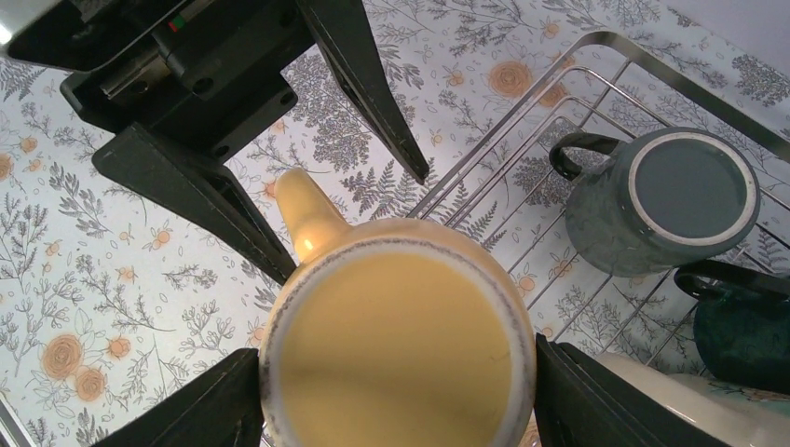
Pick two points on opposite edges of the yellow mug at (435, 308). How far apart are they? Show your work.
Physical span ≈ 5.2 cm
Edge pixels: (273, 308), (524, 308)
Span in pixels = 524 - 273 = 251 px
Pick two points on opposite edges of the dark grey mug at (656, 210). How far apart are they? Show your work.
Physical span ≈ 8.9 cm
Edge pixels: (652, 132), (660, 271)
Span in pixels = sqrt((660 - 652)^2 + (271 - 132)^2) = 139 px
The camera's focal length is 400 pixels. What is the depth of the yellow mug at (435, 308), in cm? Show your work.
Depth = focal length * physical span / span in pixels = 400 * 5.2 / 251 = 8.3 cm
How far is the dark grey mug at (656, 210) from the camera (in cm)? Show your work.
Depth = focal length * physical span / span in pixels = 400 * 8.9 / 139 = 25.6 cm
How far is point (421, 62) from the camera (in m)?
0.402
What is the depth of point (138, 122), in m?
0.136
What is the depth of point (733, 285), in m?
0.264
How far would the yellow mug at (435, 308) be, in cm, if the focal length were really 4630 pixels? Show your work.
Depth = focal length * physical span / span in pixels = 4630 * 5.2 / 251 = 95.9 cm
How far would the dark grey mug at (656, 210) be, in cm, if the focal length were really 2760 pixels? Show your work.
Depth = focal length * physical span / span in pixels = 2760 * 8.9 / 139 = 176.7 cm
